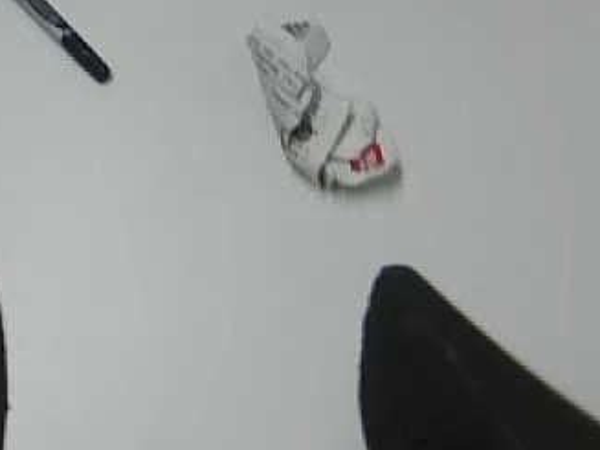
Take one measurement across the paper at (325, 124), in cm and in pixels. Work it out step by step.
Real size ≈ 7.8 cm
Edge pixels: (260, 23), (363, 184)
Size in the image = sqrt((363 - 260)^2 + (184 - 23)^2) = 191 px
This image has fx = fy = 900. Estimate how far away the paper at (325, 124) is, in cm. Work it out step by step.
Depth = focal length * real size / size in the image = 900 * 7.8 / 191 = 36.8 cm
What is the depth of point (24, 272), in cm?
35.9
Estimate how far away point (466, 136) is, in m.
0.379
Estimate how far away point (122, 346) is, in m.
0.343
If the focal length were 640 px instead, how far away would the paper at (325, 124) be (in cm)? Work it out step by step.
Depth = focal length * real size / size in the image = 640 * 7.8 / 191 = 26.1 cm
